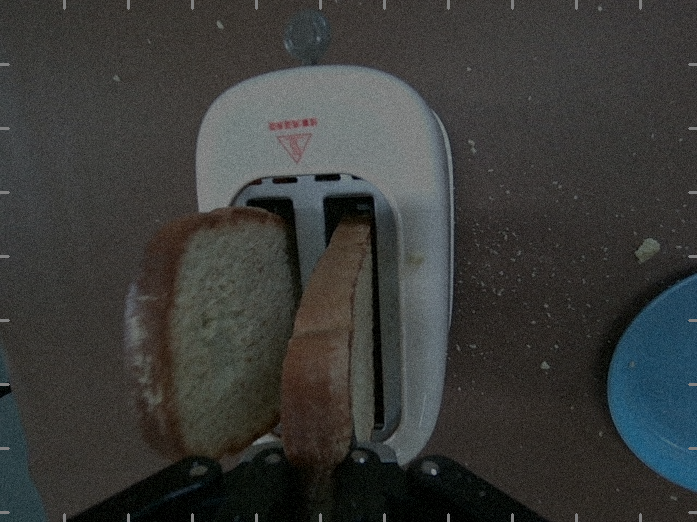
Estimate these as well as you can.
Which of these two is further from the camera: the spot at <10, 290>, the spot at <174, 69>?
My answer is the spot at <10, 290>.
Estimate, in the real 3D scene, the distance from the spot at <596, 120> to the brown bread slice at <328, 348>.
I get 29.9 cm.
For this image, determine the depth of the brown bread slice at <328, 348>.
11.8 cm.
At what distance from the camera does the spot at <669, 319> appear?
Estimated at 32.2 cm.
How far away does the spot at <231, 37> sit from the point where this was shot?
I'd say 35.5 cm.
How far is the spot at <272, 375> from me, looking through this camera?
It's 21.0 cm away.
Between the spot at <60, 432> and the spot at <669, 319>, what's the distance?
66.3 cm or so.
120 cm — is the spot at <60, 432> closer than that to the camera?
yes
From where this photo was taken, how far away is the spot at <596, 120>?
Its depth is about 31.1 cm.
